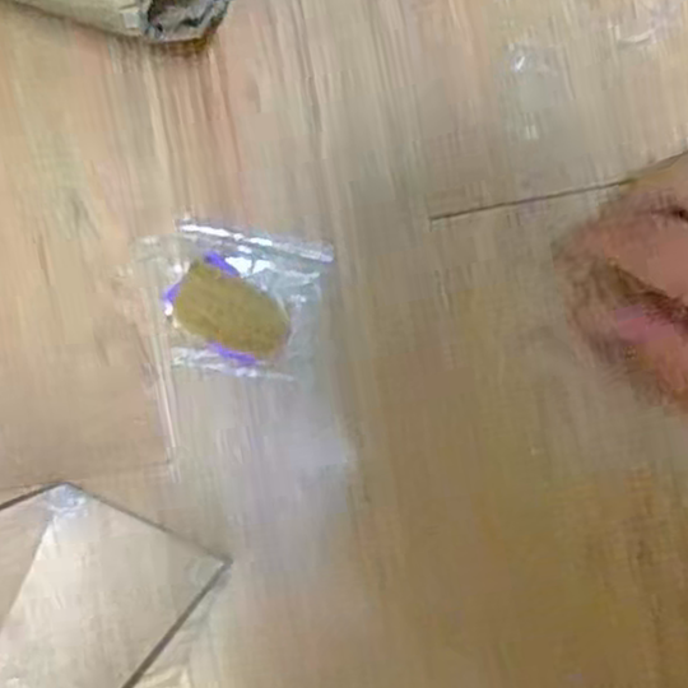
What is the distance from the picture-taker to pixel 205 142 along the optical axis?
41.7cm

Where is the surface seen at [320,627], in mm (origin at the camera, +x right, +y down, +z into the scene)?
(-11, 128, 416)

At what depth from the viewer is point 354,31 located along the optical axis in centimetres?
41.2

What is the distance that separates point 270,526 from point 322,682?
0.075 meters

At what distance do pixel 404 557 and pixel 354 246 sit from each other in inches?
5.45

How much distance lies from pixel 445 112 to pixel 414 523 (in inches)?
6.95

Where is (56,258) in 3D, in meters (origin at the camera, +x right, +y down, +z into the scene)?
(-0.126, -0.037, 0.418)

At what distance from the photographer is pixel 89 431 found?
421 mm

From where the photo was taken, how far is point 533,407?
40.7 centimetres

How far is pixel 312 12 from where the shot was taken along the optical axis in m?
0.414

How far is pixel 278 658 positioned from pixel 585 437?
0.168 meters

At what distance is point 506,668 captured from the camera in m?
0.412

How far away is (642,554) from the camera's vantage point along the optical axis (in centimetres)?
40.0

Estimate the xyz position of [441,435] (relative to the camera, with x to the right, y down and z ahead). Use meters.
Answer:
(0.043, 0.040, 0.412)

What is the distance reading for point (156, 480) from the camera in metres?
0.419

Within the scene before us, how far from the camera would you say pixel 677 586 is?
1.310ft

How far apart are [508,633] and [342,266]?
0.178 meters

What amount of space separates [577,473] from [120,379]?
0.205 m
